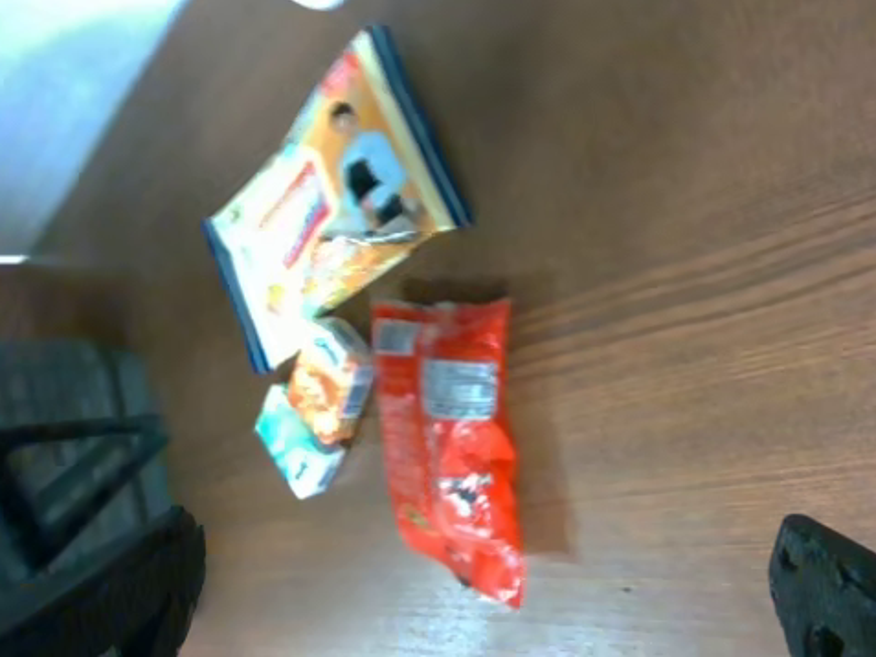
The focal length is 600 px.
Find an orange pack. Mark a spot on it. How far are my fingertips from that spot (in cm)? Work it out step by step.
Where the fingertips would meet: at (483, 544), depth ≈ 9.5 cm
Orange pack: at (439, 342), depth ≈ 32.7 cm
Ahead = object depth - fingertip depth = 32.7 - 9.5 = 23.2 cm
Right of the fingertips ≈ -2.4 cm
Down from the fingertips ≈ -2.6 cm
Straight-line distance = √(ahead² + right² + down²) = √(23.2² + (-2.4)² + (-2.6)²) = 23.5 cm
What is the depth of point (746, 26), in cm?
24.4
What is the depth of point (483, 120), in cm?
33.5
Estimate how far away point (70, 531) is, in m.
0.249
